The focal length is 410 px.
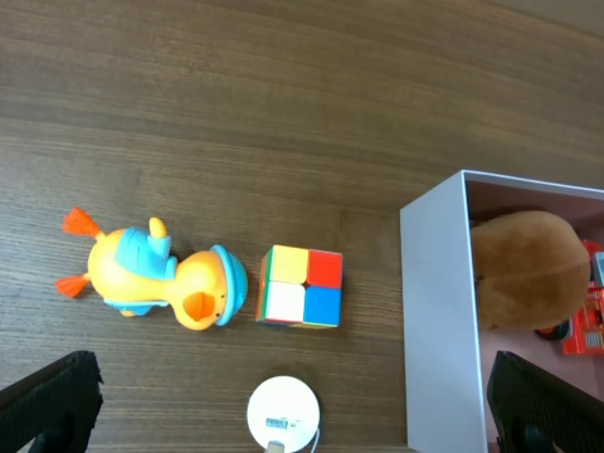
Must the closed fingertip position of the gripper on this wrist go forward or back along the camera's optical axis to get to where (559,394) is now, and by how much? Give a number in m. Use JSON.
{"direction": "back", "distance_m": 0.023}

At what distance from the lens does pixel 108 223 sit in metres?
0.301

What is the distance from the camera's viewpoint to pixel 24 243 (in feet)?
0.930

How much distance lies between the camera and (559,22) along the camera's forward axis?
0.488 m

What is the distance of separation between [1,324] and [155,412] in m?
0.118

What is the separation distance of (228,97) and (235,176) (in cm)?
7.4

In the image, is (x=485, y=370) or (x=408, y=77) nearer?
(x=485, y=370)

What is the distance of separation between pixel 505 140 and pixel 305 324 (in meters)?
0.295

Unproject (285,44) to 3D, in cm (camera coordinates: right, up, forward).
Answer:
(-1.6, 17.1, 38.4)

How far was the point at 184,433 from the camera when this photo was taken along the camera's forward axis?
0.275 metres

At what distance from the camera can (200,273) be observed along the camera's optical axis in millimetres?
257

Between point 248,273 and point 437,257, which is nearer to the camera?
point 437,257

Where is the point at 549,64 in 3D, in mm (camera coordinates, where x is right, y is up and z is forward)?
(281, 184, 464)

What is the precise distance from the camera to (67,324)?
0.905 ft

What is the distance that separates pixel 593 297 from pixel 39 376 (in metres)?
0.365

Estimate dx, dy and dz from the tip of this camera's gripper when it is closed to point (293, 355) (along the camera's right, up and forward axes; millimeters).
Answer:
(-4, -63, 212)

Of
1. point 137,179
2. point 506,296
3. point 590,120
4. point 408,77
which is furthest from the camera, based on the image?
point 590,120

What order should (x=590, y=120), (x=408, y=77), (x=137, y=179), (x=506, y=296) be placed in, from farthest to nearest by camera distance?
(x=590, y=120)
(x=408, y=77)
(x=137, y=179)
(x=506, y=296)

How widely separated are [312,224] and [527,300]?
0.168m

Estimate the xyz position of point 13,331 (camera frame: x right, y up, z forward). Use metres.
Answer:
(-0.193, -0.070, 0.267)

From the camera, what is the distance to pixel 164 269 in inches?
10.22

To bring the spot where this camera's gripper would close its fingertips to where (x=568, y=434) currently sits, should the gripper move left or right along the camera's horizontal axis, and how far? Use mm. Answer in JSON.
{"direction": "right", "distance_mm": 47}

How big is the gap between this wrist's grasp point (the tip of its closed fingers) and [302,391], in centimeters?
20.6

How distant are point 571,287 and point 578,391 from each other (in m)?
0.252

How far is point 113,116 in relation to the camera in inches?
12.80

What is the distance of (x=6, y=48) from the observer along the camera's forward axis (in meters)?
0.320

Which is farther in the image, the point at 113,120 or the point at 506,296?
the point at 113,120
